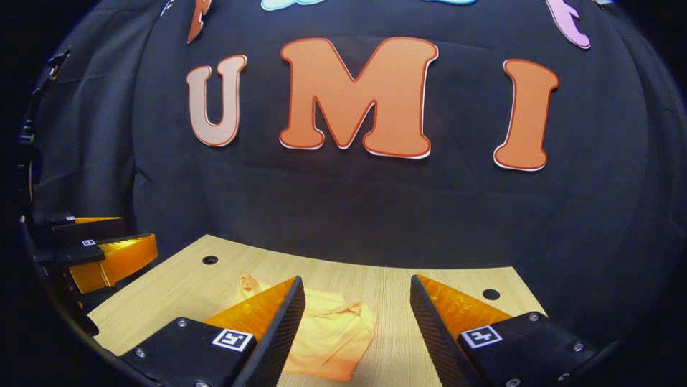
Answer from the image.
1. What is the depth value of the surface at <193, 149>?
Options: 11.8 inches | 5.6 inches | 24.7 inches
24.7 inches
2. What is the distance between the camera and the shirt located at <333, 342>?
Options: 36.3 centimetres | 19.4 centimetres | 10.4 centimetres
36.3 centimetres
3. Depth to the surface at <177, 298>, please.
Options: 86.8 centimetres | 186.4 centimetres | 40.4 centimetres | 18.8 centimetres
40.4 centimetres
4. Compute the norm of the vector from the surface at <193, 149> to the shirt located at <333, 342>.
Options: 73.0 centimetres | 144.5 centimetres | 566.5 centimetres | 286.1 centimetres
73.0 centimetres
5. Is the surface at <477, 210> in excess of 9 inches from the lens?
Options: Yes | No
Yes
